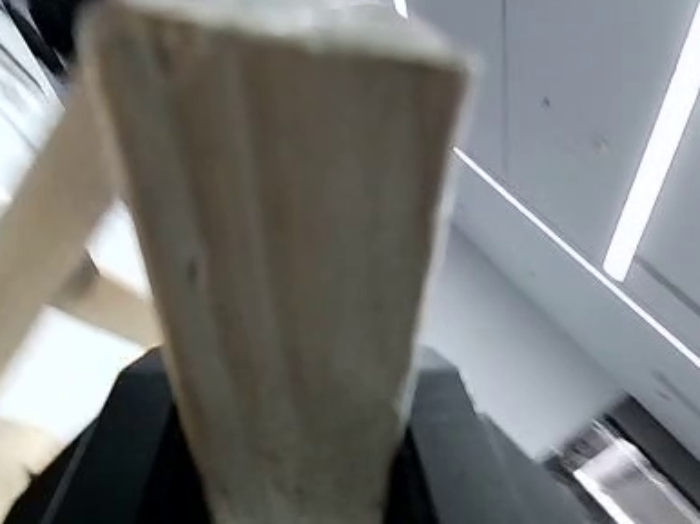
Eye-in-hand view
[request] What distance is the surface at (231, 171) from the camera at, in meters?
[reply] Depth: 0.047 m.
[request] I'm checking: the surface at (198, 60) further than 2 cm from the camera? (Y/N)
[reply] Y.
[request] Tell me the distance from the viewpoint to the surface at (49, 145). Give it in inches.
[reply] Its depth is about 6.4 in.
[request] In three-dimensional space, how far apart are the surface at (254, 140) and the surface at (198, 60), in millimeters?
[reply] Around 7 mm, point to point.
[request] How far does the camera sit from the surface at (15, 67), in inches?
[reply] It's roughly 39.2 in from the lens.
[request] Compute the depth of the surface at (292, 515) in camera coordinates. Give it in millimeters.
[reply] It's 65 mm away.
